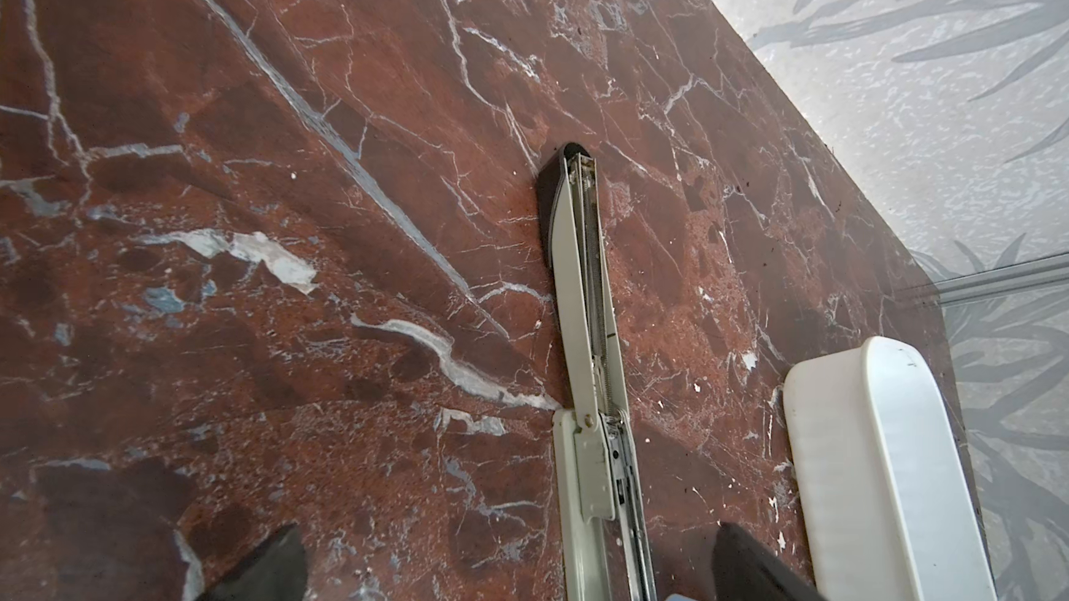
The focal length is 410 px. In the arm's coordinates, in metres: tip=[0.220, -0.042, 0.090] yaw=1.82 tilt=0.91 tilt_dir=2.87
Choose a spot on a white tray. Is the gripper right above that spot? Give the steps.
White tray: at (899, 563)
Spot straight below the gripper: (385, 508)
Offset right in the image ≈ 0.307 m
Offset up in the image ≈ -0.047 m
Image right, in the arm's axes = (cos(yaw), sin(yaw)) = (cos(1.82), sin(1.82)) = (-0.247, 0.969)
Image up, in the arm's axes = (-sin(yaw), cos(yaw)) = (-0.969, -0.247)
Move = offset right · image right + offset up · image up = 0.307 · (-0.247, 0.969) + (-0.047) · (-0.969, -0.247) = (-0.030, 0.309) m
Goal = tip + move = (0.220, -0.042) + (-0.030, 0.309) = (0.190, 0.267) m
Length of the move = √((-0.030)² + 0.309²) = 0.310 m
Lined up (within 0.02 m)? 0.310 ≥ 0.02, so no
